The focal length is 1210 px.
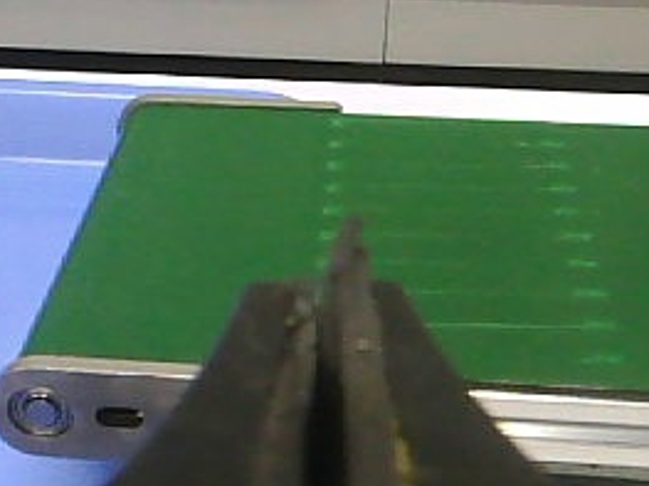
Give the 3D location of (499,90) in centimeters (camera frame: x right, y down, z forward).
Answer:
(9.1, -7.9, 62.1)

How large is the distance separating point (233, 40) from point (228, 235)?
0.905ft

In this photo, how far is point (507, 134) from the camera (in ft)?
1.40

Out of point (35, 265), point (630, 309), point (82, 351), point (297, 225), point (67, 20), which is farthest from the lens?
point (67, 20)

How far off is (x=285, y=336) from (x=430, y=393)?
0.01 meters

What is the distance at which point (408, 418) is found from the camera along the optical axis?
0.09 metres

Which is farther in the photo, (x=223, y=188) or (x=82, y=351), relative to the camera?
(x=223, y=188)

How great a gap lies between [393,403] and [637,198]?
0.31 meters

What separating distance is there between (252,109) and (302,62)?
0.20 m

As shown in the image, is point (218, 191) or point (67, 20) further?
point (67, 20)

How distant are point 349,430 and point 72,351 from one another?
23.0 centimetres

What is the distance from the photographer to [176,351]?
0.32 m

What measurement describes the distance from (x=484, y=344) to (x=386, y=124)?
0.423 ft

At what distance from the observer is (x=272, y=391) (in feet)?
0.31

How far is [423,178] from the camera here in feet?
1.31

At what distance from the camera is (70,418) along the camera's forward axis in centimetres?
31.1

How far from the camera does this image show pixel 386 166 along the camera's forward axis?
40.6 cm

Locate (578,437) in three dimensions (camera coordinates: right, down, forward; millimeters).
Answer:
(63, 48, 312)

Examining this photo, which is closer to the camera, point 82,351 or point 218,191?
point 82,351

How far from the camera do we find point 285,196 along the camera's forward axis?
15.24 inches

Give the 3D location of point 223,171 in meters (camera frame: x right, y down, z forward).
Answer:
(-0.033, -0.024, 0.399)

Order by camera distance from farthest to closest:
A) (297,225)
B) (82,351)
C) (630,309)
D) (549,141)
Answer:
(549,141) → (297,225) → (630,309) → (82,351)

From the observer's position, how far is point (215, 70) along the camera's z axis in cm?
63.4
